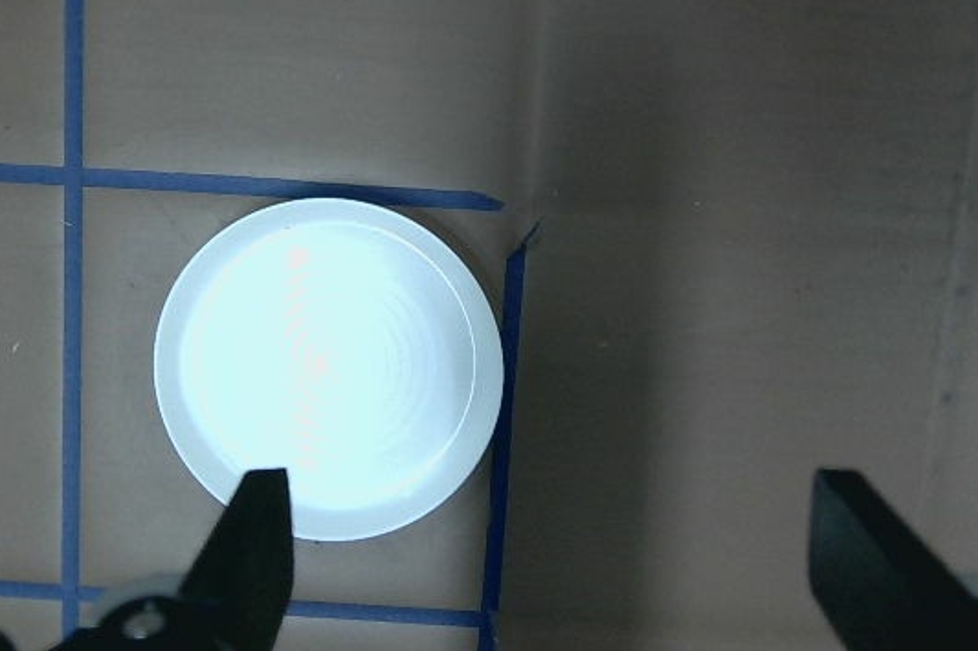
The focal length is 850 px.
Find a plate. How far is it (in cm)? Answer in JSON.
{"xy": [329, 343], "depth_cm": 45.6}
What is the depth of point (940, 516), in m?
0.470
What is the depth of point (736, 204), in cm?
45.0
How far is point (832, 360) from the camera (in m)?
0.460
